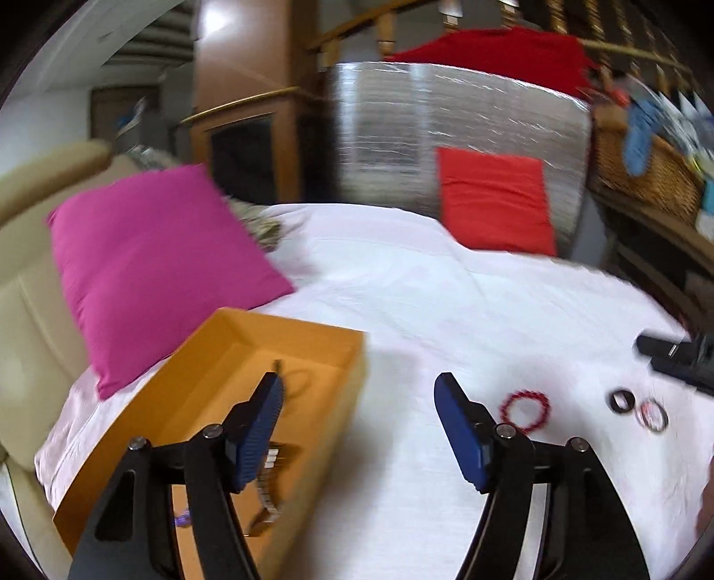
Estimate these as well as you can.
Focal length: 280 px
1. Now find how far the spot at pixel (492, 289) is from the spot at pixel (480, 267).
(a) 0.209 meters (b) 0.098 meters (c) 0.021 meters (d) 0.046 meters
b
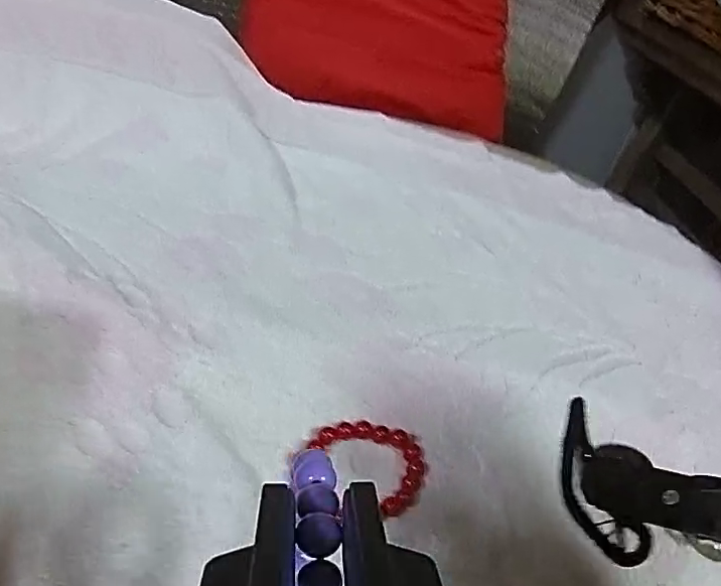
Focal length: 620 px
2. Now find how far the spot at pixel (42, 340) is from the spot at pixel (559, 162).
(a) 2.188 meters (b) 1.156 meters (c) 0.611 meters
b
